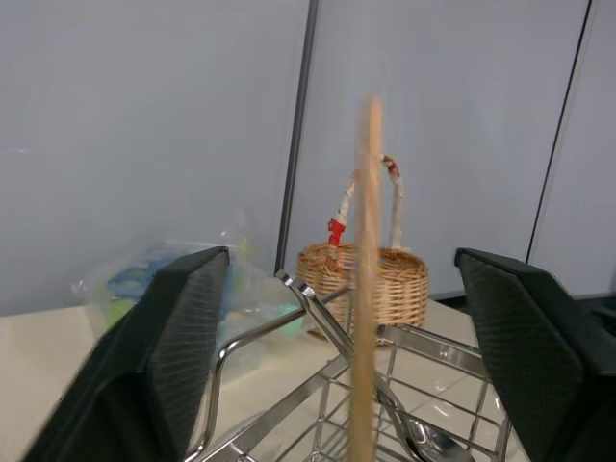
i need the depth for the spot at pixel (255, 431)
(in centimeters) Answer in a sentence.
Measured from the camera, the spot at pixel (255, 431) is 16.6 centimeters away.
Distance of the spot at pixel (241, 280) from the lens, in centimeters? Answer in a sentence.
From where the picture was taken, the spot at pixel (241, 280) is about 52.6 centimeters away.
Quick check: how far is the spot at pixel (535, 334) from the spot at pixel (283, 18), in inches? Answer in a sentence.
Going straight from the spot at pixel (535, 334) to the spot at pixel (283, 18) covers 37.6 inches.
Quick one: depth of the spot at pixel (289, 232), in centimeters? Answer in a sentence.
In this image, the depth of the spot at pixel (289, 232) is roughly 104.0 centimeters.
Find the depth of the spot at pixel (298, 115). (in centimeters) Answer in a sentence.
The depth of the spot at pixel (298, 115) is 94.6 centimeters.
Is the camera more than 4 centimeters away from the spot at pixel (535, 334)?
yes
